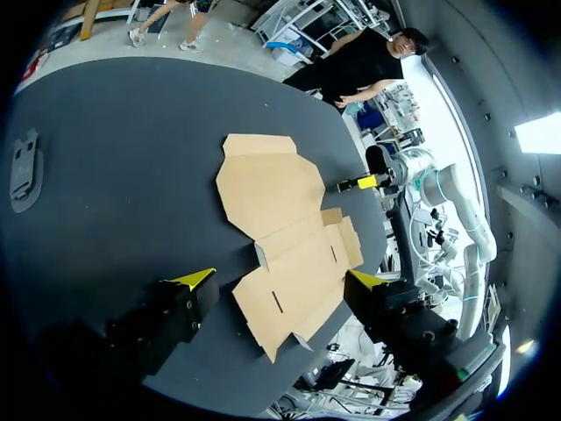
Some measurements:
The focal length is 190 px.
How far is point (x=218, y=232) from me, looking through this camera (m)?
It's roughly 0.239 m from the lens.
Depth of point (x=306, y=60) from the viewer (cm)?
About 236.5 cm.
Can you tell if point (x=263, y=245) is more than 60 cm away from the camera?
No.
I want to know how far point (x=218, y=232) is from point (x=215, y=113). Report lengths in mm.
Roughly 207 mm.
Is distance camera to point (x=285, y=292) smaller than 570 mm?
Yes.
